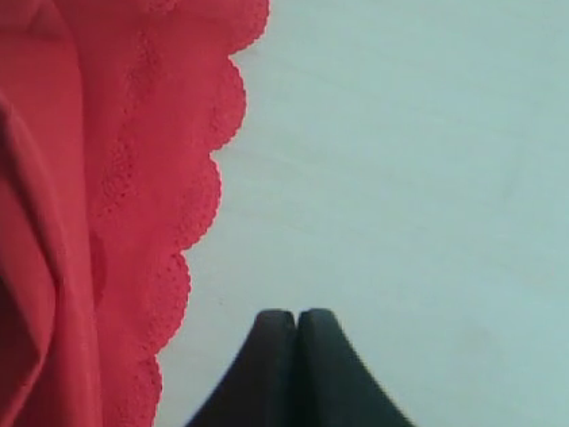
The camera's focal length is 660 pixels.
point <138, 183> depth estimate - 23.9 centimetres
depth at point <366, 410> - 8.5 centimetres
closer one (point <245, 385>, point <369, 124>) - point <245, 385>
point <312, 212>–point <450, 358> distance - 7.6 centimetres
